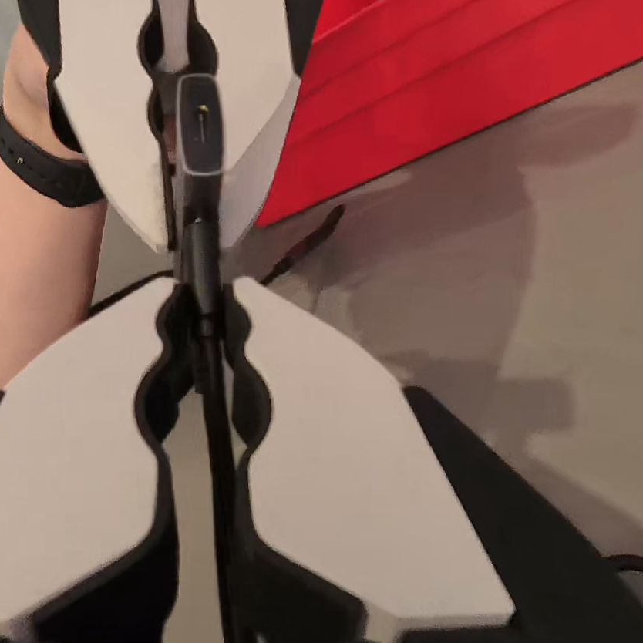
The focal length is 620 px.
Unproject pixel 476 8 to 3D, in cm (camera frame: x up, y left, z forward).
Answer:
(15.2, -6.9, 31.9)

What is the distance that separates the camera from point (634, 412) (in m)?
0.242

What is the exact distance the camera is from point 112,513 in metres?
0.072

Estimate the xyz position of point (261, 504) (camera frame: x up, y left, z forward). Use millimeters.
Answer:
(-23, 8, 76)

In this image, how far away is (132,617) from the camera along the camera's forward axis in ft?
0.228

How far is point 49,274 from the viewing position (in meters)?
0.352

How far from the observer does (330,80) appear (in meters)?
0.341

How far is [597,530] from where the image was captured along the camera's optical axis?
223 mm

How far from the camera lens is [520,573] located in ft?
0.241

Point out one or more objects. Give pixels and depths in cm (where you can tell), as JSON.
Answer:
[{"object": "black usb-c cable", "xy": [217, 444]}, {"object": "plug", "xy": [197, 256], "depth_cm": 12.9}]

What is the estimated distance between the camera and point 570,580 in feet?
0.242
